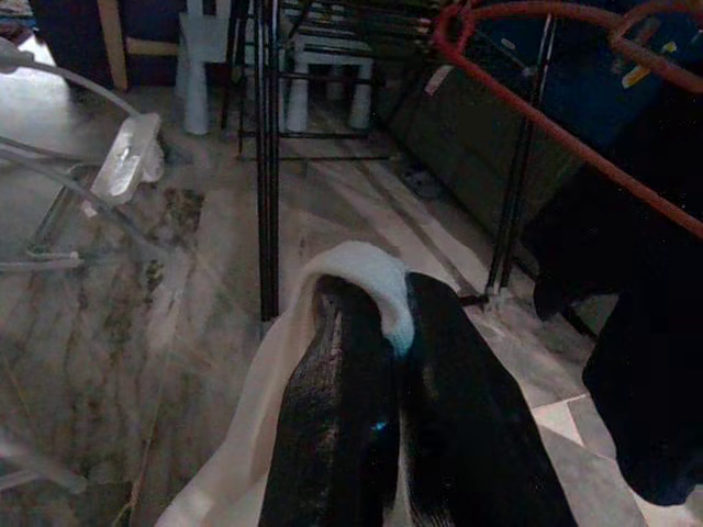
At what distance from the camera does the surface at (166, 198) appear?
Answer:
108.3cm.
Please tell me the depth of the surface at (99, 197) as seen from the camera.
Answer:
81.0cm.
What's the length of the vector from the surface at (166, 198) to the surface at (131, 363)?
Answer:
46.3cm.
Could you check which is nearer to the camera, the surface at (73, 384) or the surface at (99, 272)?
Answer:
The surface at (73, 384).
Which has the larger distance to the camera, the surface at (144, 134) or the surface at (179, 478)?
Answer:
The surface at (144, 134).
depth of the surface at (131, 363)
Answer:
77.2cm.
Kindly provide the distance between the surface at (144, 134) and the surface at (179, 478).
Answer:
69.2cm.
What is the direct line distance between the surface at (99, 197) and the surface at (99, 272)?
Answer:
16.8cm.
